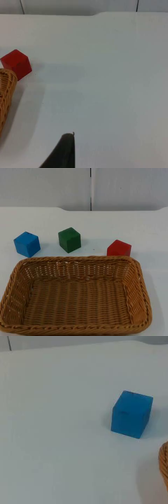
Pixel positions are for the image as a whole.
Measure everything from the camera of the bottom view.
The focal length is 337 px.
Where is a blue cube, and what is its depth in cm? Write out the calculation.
Pixel: (131, 413)
Endpoints: (125, 435), (136, 392)
Span in pixels = sqrt((136 - 125)^2 + (435 - 392)^2) = 44 px
Actual span: about 6.9 cm
Distance = focal length * actual span / span in pixels = 337 * 6.9 / 44 = 52.8 cm
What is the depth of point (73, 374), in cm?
67.8
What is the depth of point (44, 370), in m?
0.696
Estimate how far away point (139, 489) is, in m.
0.483
